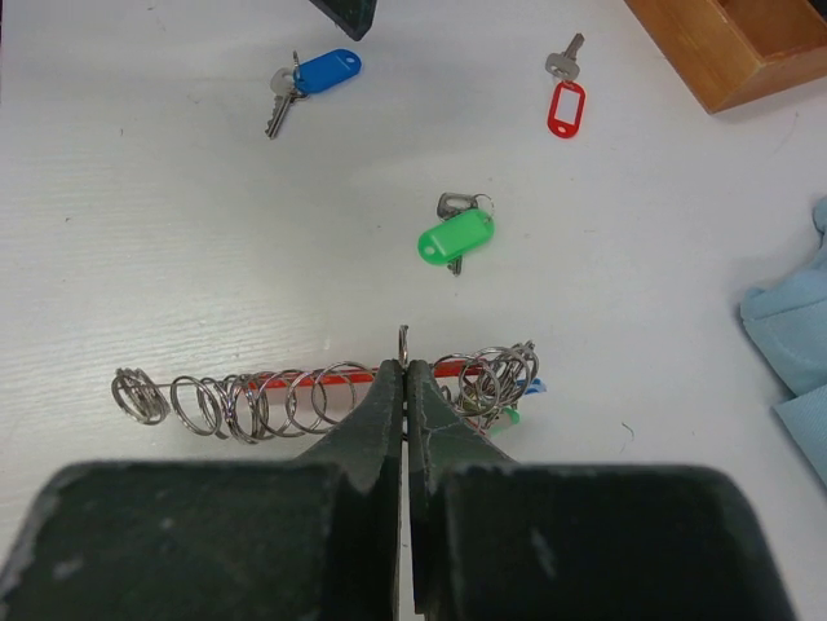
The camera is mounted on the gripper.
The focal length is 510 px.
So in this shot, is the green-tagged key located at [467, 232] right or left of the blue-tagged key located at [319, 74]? Right
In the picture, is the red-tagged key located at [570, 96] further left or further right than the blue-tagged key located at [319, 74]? Right
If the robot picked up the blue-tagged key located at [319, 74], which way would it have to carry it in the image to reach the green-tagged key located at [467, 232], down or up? Down
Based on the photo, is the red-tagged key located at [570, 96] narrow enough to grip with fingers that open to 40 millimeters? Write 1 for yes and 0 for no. 1
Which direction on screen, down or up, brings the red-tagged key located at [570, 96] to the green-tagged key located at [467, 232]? Down
